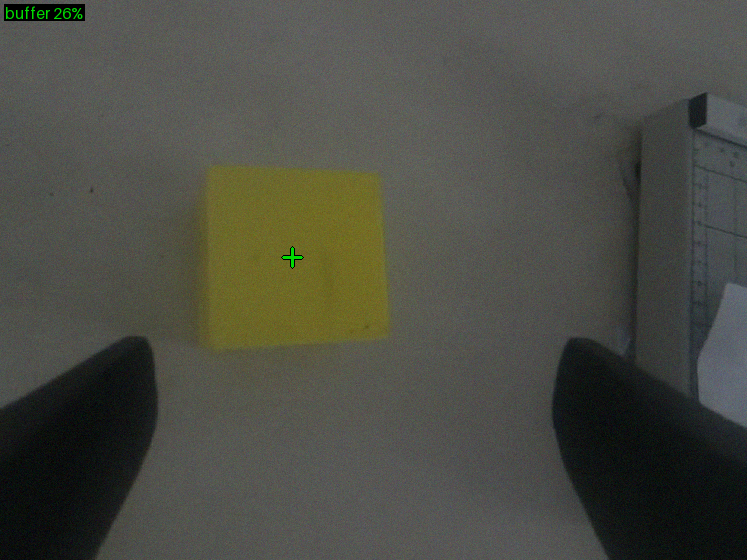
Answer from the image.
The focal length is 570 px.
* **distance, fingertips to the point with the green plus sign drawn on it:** 7.8 cm
